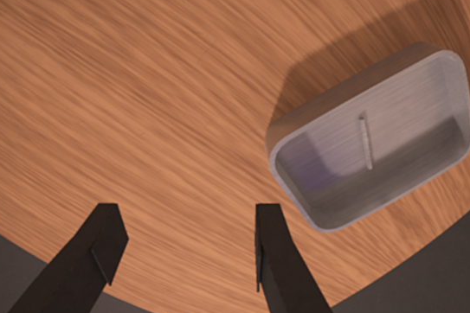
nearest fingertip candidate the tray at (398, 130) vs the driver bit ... The driver bit.
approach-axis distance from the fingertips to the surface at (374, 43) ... 10.7 cm.
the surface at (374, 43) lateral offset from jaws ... Right: 11.0 cm.
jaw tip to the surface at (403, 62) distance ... 16.0 cm.
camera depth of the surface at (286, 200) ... 24.1 cm.
